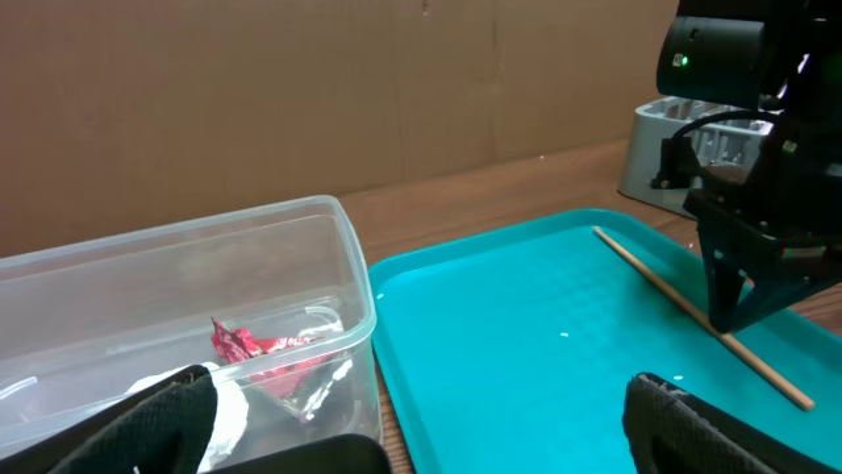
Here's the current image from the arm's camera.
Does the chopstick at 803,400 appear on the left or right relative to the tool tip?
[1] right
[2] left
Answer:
1
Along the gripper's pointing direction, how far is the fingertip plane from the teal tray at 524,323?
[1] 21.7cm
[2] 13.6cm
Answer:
1
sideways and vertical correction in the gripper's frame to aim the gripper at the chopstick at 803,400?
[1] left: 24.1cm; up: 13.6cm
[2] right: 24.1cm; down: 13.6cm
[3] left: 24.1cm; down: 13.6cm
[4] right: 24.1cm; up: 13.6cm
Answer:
2
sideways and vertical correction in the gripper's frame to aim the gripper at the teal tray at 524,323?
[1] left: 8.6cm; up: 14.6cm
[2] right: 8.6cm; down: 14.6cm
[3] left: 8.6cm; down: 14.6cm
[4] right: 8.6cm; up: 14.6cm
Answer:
2
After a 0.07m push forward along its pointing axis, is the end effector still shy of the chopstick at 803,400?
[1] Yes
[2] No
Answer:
1
